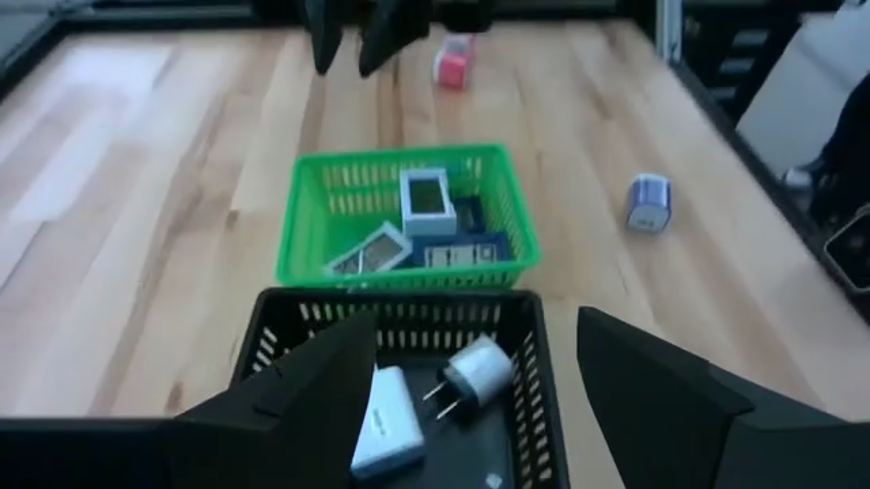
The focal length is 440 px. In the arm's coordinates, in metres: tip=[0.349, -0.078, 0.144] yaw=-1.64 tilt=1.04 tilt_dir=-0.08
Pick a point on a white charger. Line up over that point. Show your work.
White charger: at (390, 447)
Spot straight below the gripper: (456, 475)
Error right in the image ≈ -0.033 m
Error up in the image ≈ 0.007 m
Image right, in the arm's axes = (cos(yaw), sin(yaw)) = (cos(-1.64), sin(-1.64)) = (-0.069, -0.998)
Image up, in the arm's axes = (-sin(yaw), cos(yaw)) = (0.998, -0.069)
Move = error right × image right + error up × image up = -0.033 × (-0.069, -0.998) + 0.007 × (0.998, -0.069) = (0.009, 0.032) m
Goal = tip + move = (0.349, -0.078) + (0.009, 0.032) = (0.358, -0.046) m
Distance to move = √(0.009² + 0.032²) = 0.033 m
Lined up before moving (within 0.02 m)? 0.033 ≥ 0.02, so no
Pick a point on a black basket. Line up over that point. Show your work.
Black basket: at (499, 453)
Spot straight below the gripper: (456, 475)
Error right in the image ≈ 0.024 m
Error up in the image ≈ 0.012 m
Image right, in the arm's axes = (cos(yaw), sin(yaw)) = (cos(-1.64), sin(-1.64)) = (-0.069, -0.998)
Image up, in the arm's axes = (-sin(yaw), cos(yaw)) = (0.998, -0.069)
Move = error right × image right + error up × image up = 0.024 × (-0.069, -0.998) + 0.012 × (0.998, -0.069) = (0.010, -0.025) m
Goal = tip + move = (0.349, -0.078) + (0.010, -0.025) = (0.359, -0.103) m
Distance to move = √(0.010² + (-0.025)²) = 0.027 m
Lined up before moving (within 0.02 m)? 0.027 ≥ 0.02, so no
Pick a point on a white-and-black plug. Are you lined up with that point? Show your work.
White-and-black plug: at (476, 374)
Spot straight below the gripper: (456, 475)
Error right in the image ≈ 0.011 m
Error up in the image ≈ 0.044 m
Image right, in the arm's axes = (cos(yaw), sin(yaw)) = (cos(-1.64), sin(-1.64)) = (-0.069, -0.998)
Image up, in the arm's axes = (-sin(yaw), cos(yaw)) = (0.998, -0.069)
Move = error right × image right + error up × image up = 0.011 × (-0.069, -0.998) + 0.044 × (0.998, -0.069) = (0.043, -0.014) m
Goal = tip + move = (0.349, -0.078) + (0.043, -0.014) = (0.392, -0.092) m
Distance to move = √(0.043² + (-0.014)²) = 0.045 m
Lined up (within 0.02 m)? 0.045 ≥ 0.02, so no
